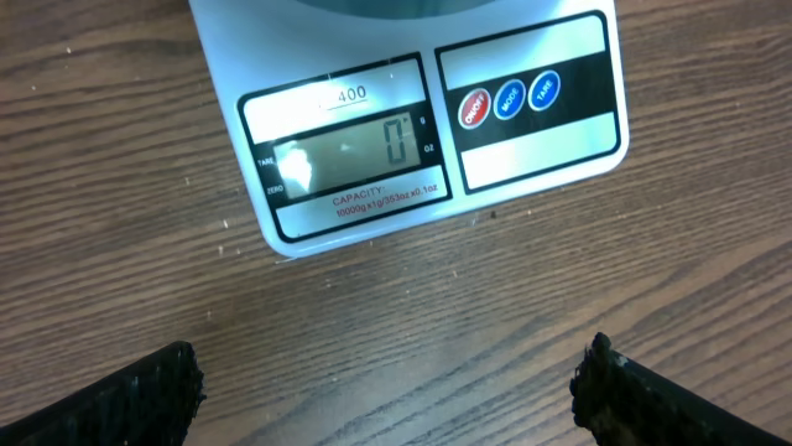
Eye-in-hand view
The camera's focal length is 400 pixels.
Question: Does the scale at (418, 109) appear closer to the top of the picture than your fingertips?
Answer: yes

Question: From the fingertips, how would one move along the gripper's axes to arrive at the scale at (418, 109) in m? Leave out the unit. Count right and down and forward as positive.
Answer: (0.009, -0.045, 0.082)

